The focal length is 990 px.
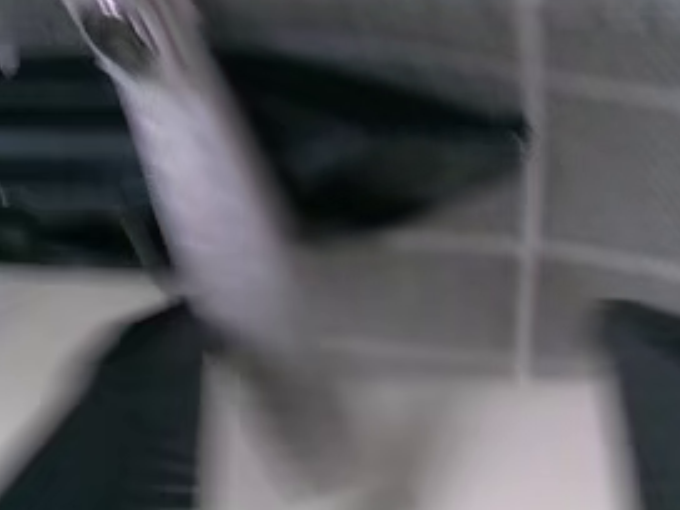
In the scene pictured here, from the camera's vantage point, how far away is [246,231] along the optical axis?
3.79 inches

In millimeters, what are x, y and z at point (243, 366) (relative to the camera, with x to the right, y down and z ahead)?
(-11, 12, 108)

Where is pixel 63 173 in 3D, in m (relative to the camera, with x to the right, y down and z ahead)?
(-0.030, -0.009, 0.107)

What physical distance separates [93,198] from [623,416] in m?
0.06

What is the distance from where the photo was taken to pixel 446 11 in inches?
3.57

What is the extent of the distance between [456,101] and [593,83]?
0.54 inches

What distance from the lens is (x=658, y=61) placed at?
0.10m

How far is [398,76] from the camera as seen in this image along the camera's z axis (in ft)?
0.32

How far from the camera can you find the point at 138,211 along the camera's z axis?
0.10 metres

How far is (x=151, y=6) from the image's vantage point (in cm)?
8.1

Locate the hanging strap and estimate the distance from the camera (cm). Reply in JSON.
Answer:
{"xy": [231, 283], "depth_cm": 10.0}

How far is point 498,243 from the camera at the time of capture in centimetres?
12.5

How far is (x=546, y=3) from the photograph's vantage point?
91mm

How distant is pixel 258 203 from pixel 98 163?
21 millimetres
